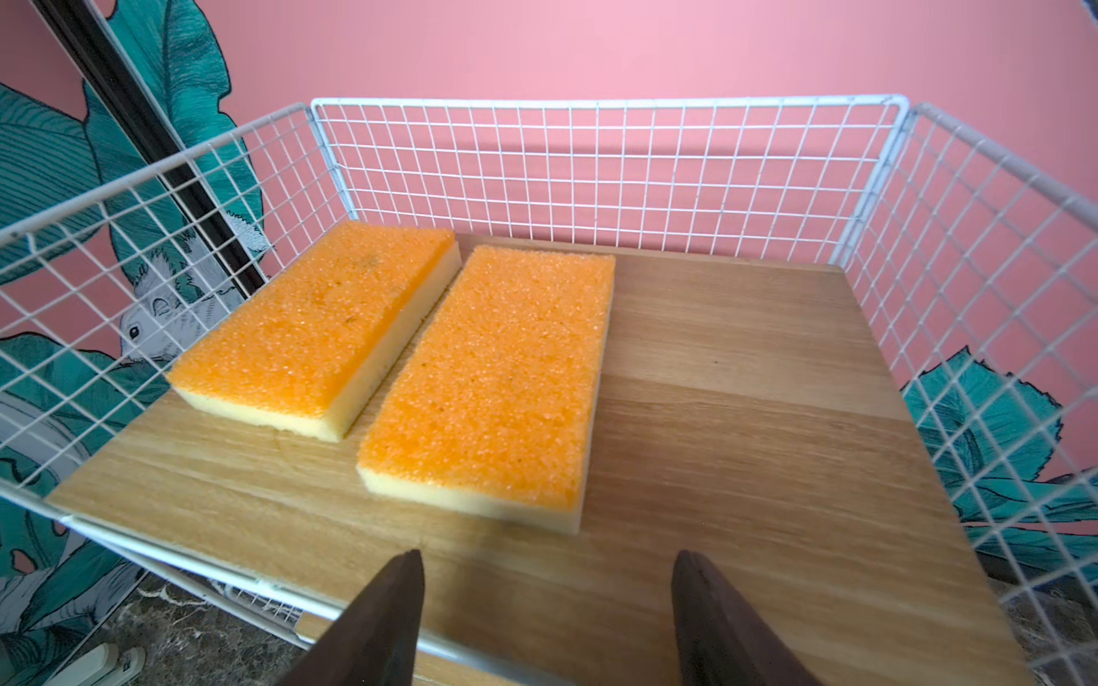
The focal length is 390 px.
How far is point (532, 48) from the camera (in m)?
0.321
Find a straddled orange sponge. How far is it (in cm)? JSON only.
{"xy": [478, 437], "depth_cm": 11.7}
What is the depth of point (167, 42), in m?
0.417
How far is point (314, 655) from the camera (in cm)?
6.2
